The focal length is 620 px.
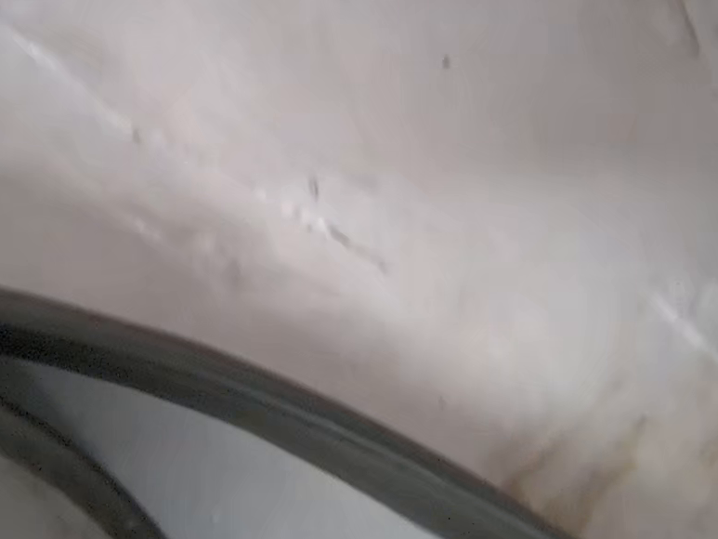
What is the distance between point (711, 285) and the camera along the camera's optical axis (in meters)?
0.146

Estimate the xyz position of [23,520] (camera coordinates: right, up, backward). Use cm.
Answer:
(-4.4, -3.1, -7.3)

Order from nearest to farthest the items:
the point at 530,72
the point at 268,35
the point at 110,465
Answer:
the point at 110,465 → the point at 268,35 → the point at 530,72

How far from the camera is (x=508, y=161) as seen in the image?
0.124 meters

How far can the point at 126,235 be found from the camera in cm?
8.7

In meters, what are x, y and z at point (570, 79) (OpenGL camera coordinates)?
(0.036, 0.030, -0.134)

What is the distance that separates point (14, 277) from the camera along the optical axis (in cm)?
7.8

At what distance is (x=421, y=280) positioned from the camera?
11.1 centimetres

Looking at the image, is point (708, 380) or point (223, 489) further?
point (708, 380)

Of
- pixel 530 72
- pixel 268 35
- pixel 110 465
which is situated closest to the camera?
pixel 110 465

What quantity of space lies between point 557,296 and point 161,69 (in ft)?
0.257

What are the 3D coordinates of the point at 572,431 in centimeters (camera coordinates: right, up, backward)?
(3.8, -2.9, -12.3)

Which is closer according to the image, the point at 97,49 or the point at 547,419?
the point at 97,49

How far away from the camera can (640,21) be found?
0.145 m

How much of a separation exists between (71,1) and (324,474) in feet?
0.245

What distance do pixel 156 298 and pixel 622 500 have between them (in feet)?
0.310

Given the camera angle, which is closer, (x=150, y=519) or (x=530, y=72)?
(x=150, y=519)

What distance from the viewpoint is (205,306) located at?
9.1cm

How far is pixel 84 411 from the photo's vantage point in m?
0.079

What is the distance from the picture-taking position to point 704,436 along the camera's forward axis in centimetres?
14.0

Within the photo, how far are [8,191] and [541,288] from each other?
0.299 ft

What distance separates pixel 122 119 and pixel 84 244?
0.018 meters
